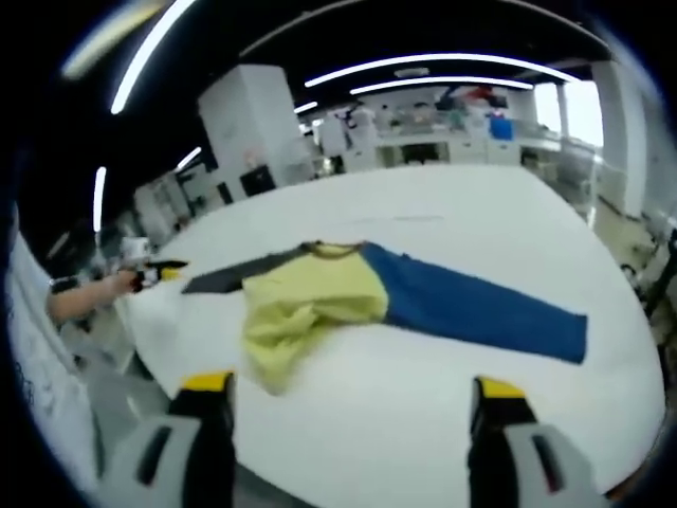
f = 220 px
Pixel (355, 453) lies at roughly 0.17 m from the camera.
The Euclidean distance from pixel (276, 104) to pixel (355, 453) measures 3.62 m.
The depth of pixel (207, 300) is 0.48 m.
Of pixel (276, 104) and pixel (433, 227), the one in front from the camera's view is pixel (433, 227).
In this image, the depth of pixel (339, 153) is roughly 2.29 m.
